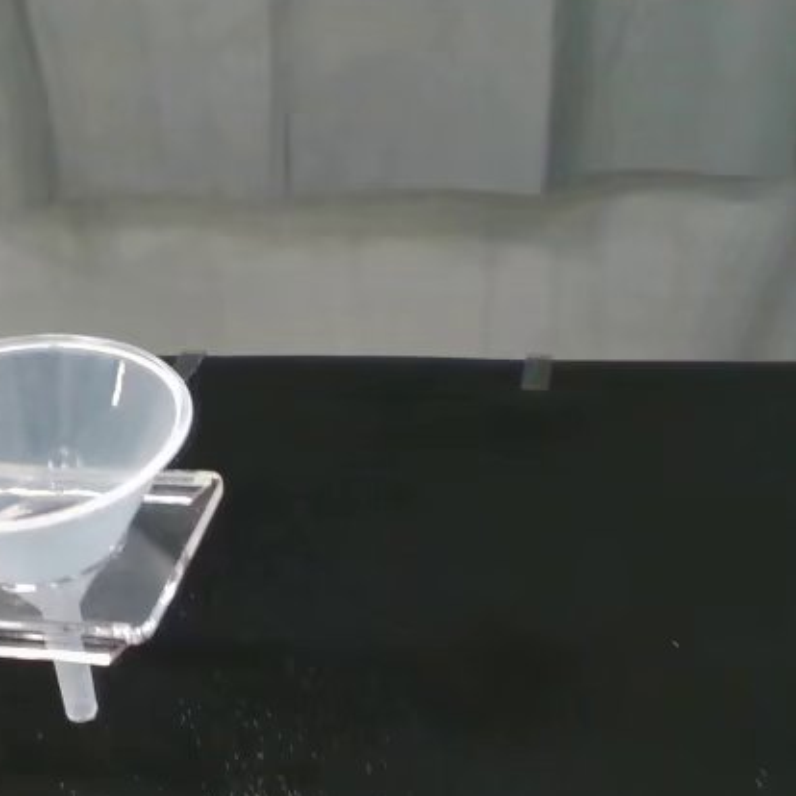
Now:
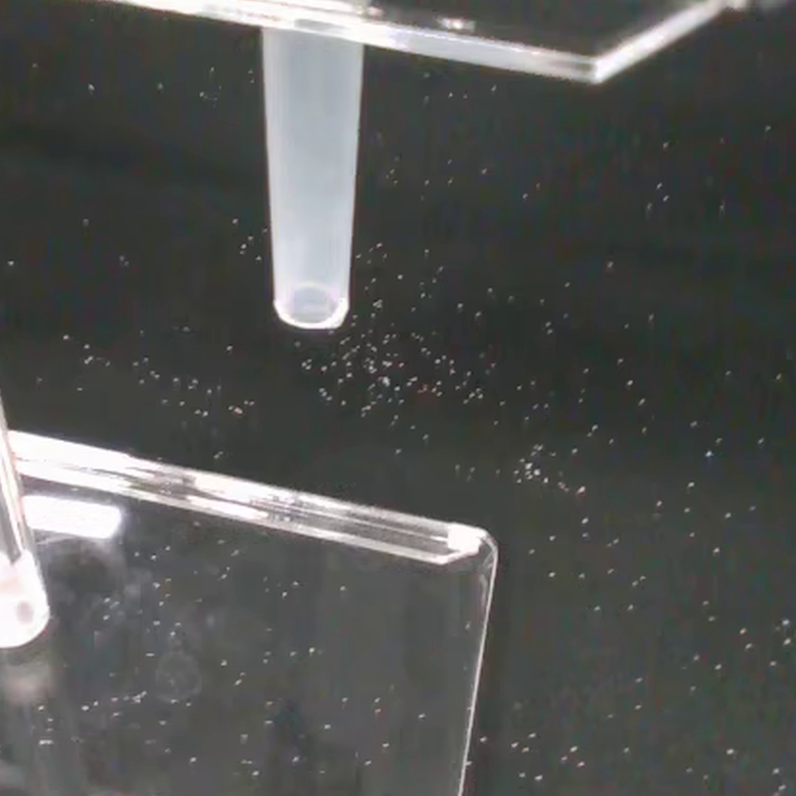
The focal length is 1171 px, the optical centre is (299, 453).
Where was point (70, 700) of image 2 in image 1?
out of view
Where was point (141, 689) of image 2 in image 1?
out of view
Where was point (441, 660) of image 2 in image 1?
out of view
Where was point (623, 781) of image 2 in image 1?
out of view
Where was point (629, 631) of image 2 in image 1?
out of view
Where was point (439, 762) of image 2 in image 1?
out of view
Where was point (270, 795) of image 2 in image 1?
out of view
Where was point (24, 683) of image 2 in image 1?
out of view
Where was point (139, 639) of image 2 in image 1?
out of view
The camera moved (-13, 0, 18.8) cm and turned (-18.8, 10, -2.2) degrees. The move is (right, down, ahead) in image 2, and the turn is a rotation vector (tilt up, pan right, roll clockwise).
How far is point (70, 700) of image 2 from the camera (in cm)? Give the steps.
Same point in image 1: out of view, so can't triangulate
Depth ≈ 24.3 cm
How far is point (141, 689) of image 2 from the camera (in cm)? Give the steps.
Same point in image 1: out of view, so can't triangulate
Depth ≈ 24.5 cm
